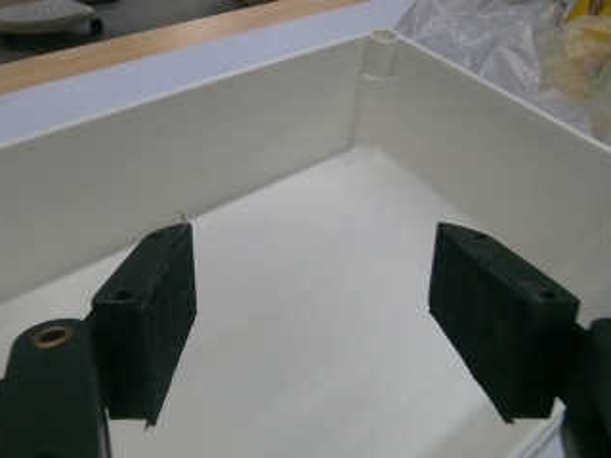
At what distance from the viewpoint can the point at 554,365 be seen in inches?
2.94

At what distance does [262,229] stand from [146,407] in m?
0.18

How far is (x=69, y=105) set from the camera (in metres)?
0.32

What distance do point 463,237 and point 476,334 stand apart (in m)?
0.02

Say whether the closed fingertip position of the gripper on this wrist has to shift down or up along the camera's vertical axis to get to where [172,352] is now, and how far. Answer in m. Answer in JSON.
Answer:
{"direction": "down", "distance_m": 0.018}

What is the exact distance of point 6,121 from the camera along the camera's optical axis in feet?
1.00

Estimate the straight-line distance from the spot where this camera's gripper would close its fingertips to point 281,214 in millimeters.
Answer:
149

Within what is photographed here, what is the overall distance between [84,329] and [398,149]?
0.26 m

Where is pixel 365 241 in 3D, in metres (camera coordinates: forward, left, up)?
(0.251, -0.035, -0.007)

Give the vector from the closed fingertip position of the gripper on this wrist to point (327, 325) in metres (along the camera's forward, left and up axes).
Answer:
(0.100, -0.011, -0.042)

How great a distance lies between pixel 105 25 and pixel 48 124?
170.1 cm

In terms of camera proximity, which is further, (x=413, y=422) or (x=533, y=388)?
(x=413, y=422)

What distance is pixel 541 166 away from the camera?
220 mm

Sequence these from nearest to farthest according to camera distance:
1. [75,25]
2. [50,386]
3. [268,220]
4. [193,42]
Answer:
1. [50,386]
2. [268,220]
3. [193,42]
4. [75,25]

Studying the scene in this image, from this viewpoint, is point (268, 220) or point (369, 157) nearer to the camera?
point (268, 220)

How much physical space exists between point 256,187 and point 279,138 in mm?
36

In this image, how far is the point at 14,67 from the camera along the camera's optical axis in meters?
0.39

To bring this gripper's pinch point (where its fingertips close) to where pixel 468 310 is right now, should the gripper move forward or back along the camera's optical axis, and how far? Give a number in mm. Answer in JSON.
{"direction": "back", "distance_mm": 23}

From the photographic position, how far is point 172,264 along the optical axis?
84 millimetres

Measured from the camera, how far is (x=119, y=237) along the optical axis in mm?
229

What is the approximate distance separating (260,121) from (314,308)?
0.370ft

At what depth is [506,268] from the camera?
0.273ft

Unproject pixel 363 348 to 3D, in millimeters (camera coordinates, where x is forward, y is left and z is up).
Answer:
(208, -28, -59)

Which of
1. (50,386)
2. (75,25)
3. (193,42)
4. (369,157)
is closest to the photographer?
(50,386)

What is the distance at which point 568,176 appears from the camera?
21.2cm

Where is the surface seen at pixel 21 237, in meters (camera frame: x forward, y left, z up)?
(0.194, 0.141, -0.004)

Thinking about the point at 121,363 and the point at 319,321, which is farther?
the point at 319,321
